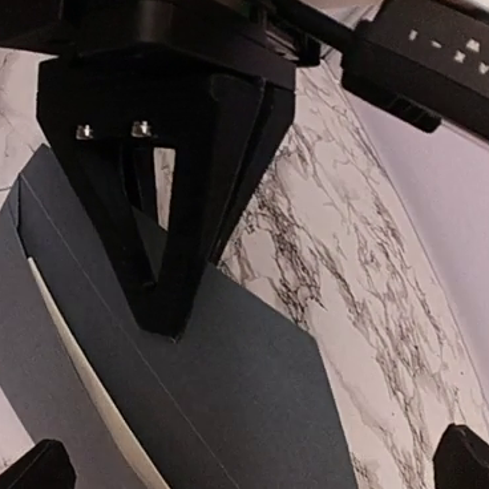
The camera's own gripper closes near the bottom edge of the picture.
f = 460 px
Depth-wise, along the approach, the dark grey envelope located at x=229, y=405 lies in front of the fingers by 37 mm.
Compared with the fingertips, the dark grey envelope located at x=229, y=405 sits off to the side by 5 mm left.
